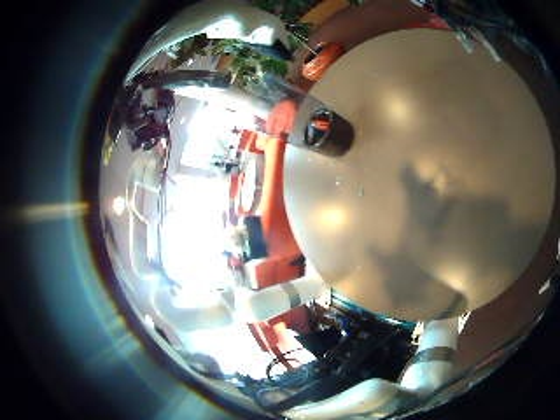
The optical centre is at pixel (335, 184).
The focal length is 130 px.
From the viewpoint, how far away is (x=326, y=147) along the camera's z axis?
0.306 meters

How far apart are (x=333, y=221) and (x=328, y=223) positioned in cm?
2.1

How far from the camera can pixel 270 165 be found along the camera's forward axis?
3.241 feet

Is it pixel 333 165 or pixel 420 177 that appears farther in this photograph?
pixel 333 165

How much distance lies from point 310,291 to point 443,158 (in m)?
0.533

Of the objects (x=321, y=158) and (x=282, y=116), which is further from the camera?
(x=321, y=158)

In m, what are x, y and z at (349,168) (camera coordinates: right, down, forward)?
(0.034, -0.042, 0.338)

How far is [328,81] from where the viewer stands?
0.457 m

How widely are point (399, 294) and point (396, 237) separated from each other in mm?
131

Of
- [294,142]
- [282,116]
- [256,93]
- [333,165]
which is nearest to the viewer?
[256,93]

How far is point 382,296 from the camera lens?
8.93 inches

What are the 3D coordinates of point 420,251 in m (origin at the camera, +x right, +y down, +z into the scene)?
(0.159, 0.124, 0.202)

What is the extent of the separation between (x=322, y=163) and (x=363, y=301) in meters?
0.402

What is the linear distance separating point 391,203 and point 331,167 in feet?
0.647

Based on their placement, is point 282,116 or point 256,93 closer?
point 256,93

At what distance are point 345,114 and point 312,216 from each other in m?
0.332

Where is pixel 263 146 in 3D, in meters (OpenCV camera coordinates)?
(-1.175, -0.629, 1.912)

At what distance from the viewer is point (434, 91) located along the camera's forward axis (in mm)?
206

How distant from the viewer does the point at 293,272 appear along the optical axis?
1.399m

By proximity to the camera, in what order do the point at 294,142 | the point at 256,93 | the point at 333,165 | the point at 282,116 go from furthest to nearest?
the point at 333,165
the point at 294,142
the point at 282,116
the point at 256,93

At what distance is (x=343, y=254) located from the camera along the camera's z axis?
0.311 m

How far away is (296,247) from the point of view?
1.189 m

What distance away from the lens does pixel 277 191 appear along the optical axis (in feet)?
3.087
